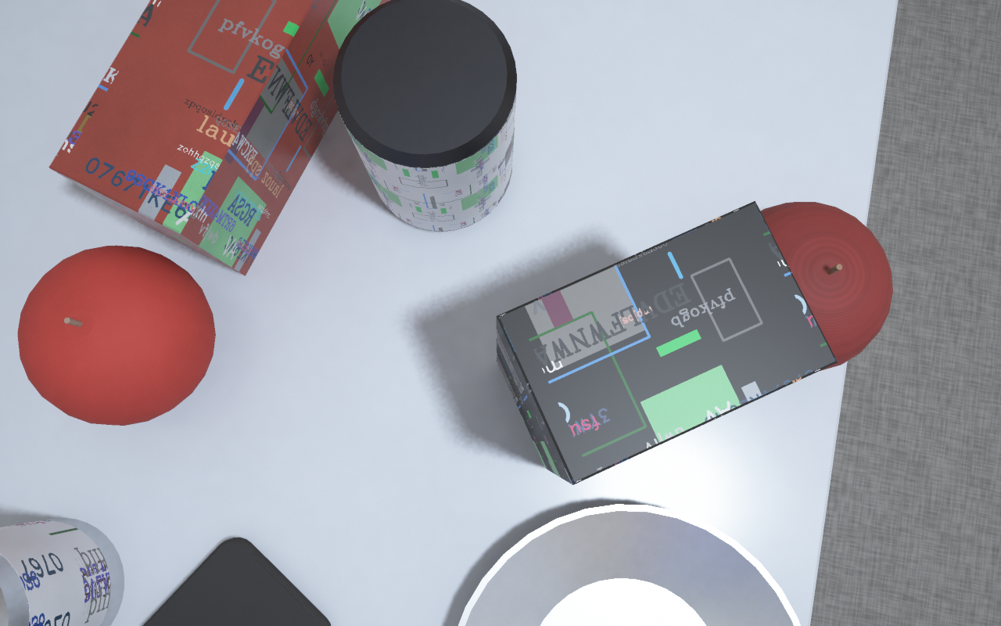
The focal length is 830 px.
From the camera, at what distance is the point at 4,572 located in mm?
319

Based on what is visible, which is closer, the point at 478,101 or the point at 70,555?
the point at 478,101

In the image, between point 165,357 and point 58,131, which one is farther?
point 58,131

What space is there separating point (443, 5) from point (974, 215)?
3.373 ft

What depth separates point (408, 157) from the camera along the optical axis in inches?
12.82

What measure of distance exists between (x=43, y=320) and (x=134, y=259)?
44 mm

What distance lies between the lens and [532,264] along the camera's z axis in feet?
1.41

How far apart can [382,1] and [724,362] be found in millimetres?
274

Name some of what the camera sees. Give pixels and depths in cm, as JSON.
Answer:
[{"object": "box", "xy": [658, 344], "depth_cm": 26.7}]

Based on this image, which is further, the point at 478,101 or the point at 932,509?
the point at 932,509

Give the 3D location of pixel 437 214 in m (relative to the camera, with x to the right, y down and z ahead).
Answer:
(-0.030, -0.047, 0.395)

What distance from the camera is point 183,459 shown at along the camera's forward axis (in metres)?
0.41

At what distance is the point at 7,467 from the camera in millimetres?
414

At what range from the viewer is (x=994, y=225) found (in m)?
1.12

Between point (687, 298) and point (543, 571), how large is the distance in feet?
0.60

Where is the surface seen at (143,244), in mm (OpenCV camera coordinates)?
(-186, -36, 431)

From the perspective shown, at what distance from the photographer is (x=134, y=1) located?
45.2 cm

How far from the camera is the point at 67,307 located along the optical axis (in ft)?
1.15
